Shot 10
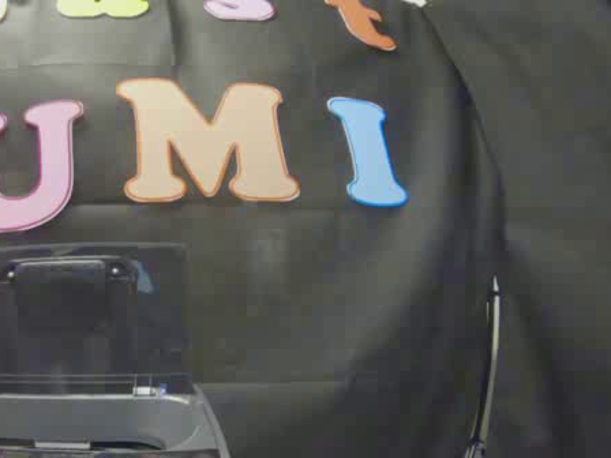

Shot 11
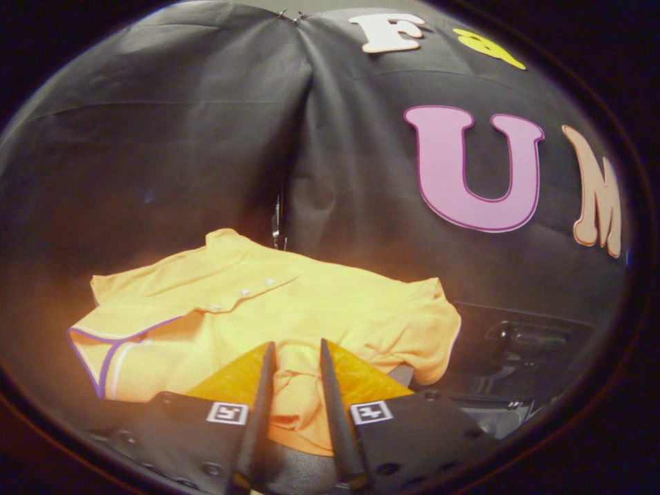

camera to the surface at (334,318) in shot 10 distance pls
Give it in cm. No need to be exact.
84
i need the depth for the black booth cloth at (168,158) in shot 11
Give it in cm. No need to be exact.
33
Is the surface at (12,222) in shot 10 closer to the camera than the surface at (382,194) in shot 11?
No.
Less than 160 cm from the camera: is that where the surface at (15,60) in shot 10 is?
Yes.
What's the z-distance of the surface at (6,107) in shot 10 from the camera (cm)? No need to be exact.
76
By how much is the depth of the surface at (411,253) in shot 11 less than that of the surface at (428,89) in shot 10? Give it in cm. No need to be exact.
62
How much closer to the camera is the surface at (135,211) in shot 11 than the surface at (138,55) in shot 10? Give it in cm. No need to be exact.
56
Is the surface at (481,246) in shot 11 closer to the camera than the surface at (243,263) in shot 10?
Yes.
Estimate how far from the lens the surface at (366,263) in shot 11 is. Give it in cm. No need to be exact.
56
